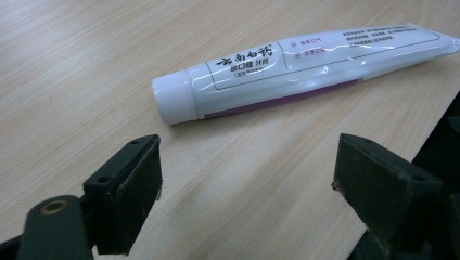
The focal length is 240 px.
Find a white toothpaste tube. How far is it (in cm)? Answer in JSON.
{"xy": [263, 77], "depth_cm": 13.1}
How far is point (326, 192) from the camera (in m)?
0.125
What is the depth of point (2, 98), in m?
0.149
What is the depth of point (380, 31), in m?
0.149
